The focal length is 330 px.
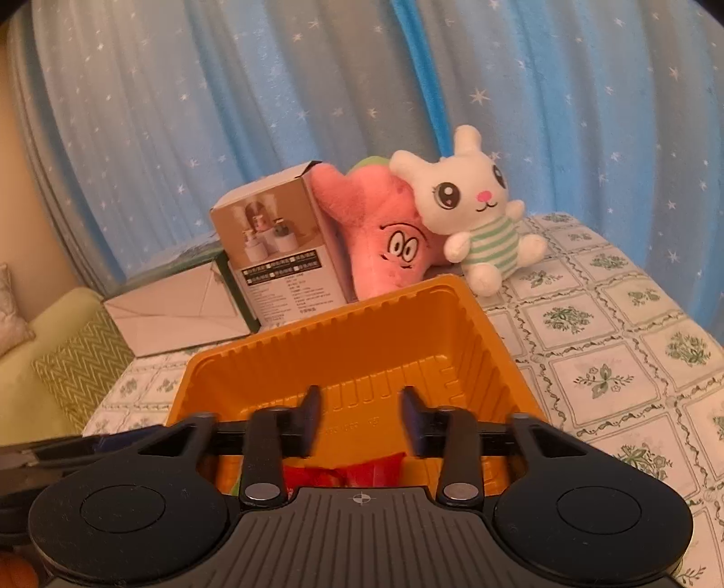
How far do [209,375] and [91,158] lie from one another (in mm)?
1117

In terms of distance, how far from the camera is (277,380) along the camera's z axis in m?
0.316

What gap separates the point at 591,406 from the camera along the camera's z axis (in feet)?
0.696

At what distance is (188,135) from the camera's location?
25.75 inches

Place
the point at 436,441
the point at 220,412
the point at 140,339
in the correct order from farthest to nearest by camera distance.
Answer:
the point at 140,339, the point at 220,412, the point at 436,441

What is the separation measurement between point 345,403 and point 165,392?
27.9 centimetres

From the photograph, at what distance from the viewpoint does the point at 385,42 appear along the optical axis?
0.402 m

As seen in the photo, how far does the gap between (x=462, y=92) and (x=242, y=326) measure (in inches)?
19.21

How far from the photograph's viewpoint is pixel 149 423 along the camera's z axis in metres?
0.354

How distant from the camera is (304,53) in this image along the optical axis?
0.494 meters

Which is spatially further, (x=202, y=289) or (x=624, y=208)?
(x=624, y=208)

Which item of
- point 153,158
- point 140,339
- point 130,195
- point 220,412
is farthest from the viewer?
point 130,195

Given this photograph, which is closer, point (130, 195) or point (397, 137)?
point (397, 137)

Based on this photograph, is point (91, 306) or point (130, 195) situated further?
point (91, 306)

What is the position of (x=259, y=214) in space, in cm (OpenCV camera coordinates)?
(-12.2, -11.9, 38.4)

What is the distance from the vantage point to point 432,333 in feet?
0.976

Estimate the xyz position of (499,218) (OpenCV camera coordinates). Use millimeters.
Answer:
(155, -105, 345)

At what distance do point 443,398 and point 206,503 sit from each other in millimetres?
242

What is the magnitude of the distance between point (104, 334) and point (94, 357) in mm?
95

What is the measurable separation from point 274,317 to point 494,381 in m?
0.337

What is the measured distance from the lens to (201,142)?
663 millimetres

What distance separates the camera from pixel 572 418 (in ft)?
0.696

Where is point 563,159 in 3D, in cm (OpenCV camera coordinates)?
(36.4, -27.6, 48.5)
